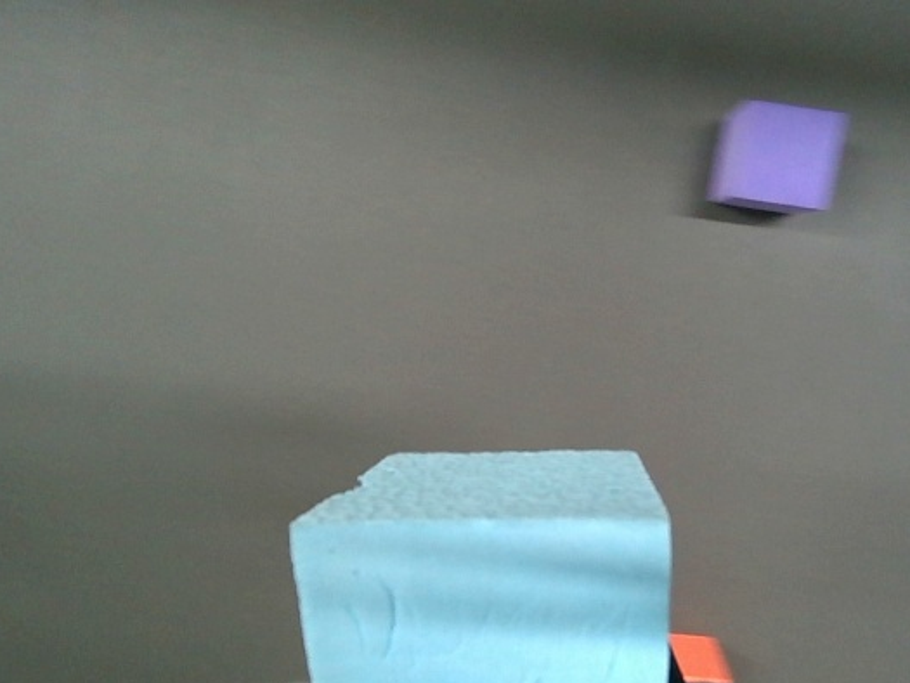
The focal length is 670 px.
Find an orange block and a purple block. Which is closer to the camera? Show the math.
Orange block: at (699, 654), depth: about 55.3 cm
Purple block: at (779, 151), depth: about 43.3 cm
Compare the depths: 43.3 < 55.3
Answer: purple block
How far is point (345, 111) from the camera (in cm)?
48.4
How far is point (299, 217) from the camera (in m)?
0.503
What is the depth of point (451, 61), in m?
0.475
